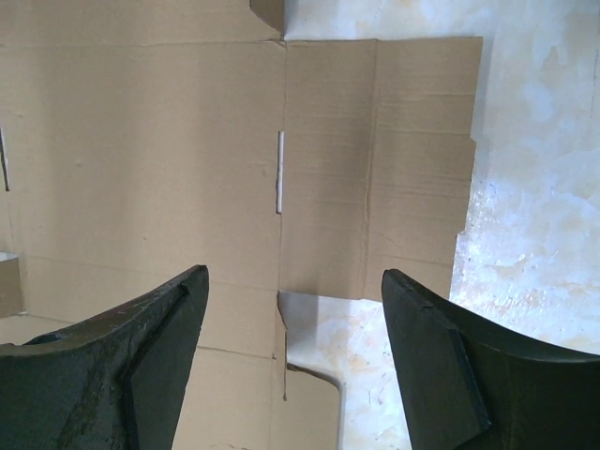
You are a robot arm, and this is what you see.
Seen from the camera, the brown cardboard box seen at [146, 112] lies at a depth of 281 mm.
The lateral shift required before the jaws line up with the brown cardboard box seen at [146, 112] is 114 mm to the left.
